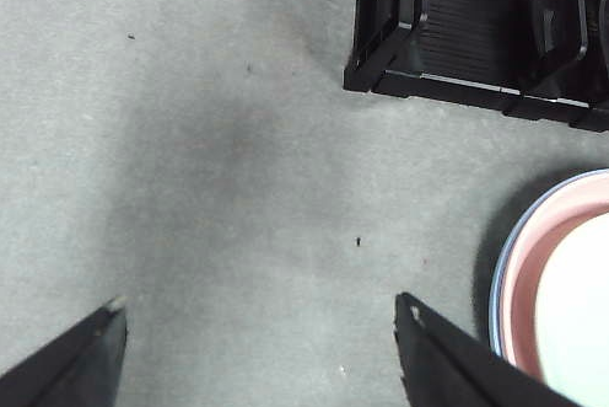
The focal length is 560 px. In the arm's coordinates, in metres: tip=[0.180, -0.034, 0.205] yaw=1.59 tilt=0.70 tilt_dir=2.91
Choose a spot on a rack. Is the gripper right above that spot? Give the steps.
Rack: at (500, 5)
Going straight down, the gripper lands at: (195, 343)
Offset right in the picture ≈ 0.199 m
Offset up in the picture ≈ 0.220 m
Picture right, in the arm's axes = (cos(yaw), sin(yaw)) = (cos(1.59), sin(1.59)) = (-0.019, 1.000)
Picture up, in the arm's axes = (-sin(yaw), cos(yaw)) = (-1.000, -0.019)
Move = offset right * picture right + offset up * picture up = 0.199 * (-0.019, 1.000) + 0.220 * (-1.000, -0.019) = (-0.224, 0.195) m
Goal = tip + move = (0.180, -0.034) + (-0.224, 0.195) = (-0.044, 0.161) m
Length of the move = sqrt((-0.224)^2 + 0.195^2) = 0.297 m
Lined up (within 0.02 m)? 0.297 >= 0.02, so no
